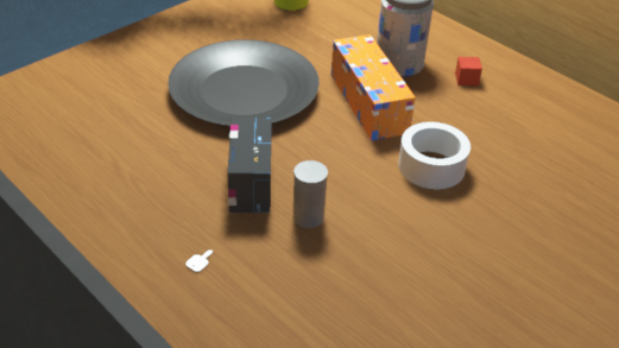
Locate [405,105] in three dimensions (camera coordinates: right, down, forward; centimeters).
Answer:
(15.1, -10.8, 129.3)

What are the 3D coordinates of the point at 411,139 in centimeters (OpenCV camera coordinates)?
(15.6, -5.3, 126.0)

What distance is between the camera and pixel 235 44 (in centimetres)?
148.4

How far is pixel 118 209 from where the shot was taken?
1175mm

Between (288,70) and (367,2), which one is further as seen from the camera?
(367,2)

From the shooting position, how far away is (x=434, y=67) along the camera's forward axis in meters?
1.49

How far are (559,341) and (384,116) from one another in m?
0.44

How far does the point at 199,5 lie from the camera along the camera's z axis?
162.6 cm

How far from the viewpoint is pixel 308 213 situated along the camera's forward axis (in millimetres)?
1144

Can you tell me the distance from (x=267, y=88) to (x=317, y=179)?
1.146 feet

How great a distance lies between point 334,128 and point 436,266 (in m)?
0.33

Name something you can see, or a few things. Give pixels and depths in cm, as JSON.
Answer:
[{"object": "cylinder", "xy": [309, 194], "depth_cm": 112.0}, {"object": "box", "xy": [372, 87], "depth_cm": 130.5}, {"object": "jar", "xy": [405, 25], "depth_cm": 138.5}]

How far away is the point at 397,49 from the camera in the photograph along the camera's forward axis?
4.650ft

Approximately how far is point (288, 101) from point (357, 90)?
121 millimetres

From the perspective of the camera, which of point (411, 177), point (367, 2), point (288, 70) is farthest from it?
point (367, 2)

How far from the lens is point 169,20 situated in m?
1.58

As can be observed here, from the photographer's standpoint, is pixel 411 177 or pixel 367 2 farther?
pixel 367 2

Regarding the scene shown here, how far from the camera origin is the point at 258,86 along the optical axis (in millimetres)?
1416
